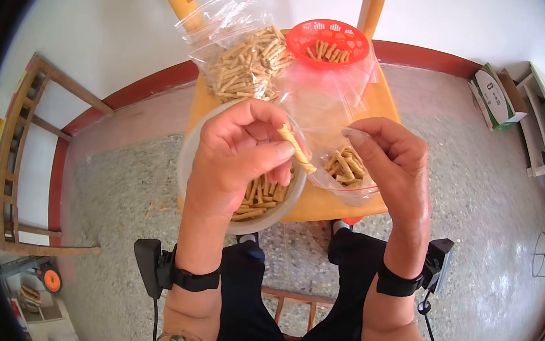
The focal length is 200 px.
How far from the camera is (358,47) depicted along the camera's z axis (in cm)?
33.8

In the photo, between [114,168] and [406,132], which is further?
[114,168]

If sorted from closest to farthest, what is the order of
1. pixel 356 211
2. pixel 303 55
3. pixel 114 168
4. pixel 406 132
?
pixel 406 132
pixel 356 211
pixel 303 55
pixel 114 168

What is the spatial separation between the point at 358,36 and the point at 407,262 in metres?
0.42

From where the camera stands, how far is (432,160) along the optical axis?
66.0cm

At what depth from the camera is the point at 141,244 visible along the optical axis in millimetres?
180

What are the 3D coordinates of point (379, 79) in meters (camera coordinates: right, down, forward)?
(0.211, -0.186, 0.337)

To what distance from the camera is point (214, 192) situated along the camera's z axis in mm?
142

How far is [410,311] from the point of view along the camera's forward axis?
170 mm

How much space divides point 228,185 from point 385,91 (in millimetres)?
354

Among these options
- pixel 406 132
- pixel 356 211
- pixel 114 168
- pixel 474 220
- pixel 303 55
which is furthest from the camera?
pixel 114 168

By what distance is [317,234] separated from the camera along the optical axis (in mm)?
676

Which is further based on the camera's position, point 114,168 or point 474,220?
point 114,168

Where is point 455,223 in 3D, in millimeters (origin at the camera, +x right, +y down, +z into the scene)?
(771, 222, 577)

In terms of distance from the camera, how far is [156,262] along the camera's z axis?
0.582 ft

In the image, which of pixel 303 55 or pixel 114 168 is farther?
pixel 114 168

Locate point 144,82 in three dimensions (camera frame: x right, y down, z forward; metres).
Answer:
(-0.717, -0.482, 0.881)

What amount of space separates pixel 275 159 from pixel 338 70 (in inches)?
12.21

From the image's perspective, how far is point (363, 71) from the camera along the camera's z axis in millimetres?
342

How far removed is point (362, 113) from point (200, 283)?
0.35 meters

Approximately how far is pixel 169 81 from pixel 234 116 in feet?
3.39

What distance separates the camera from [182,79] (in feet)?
3.03

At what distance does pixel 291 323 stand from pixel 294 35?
896 mm
